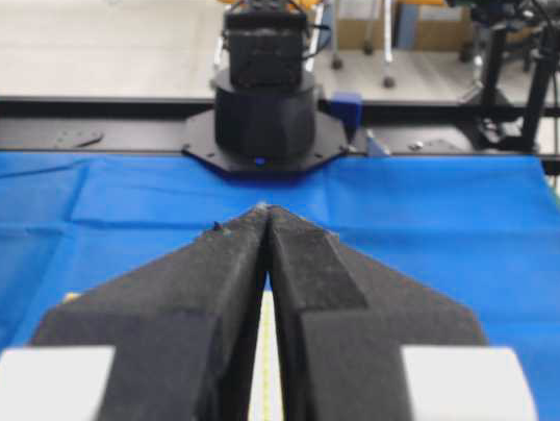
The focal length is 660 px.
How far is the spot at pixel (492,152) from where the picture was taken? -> About 85.3 cm.
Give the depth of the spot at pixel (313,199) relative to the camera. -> About 74.6 cm.
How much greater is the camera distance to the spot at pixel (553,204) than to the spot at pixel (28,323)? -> About 18.9 cm.
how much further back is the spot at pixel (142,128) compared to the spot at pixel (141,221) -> About 20.9 cm.
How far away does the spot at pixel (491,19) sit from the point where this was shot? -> About 76.8 cm.
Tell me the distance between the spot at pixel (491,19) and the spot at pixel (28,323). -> About 59.6 cm.
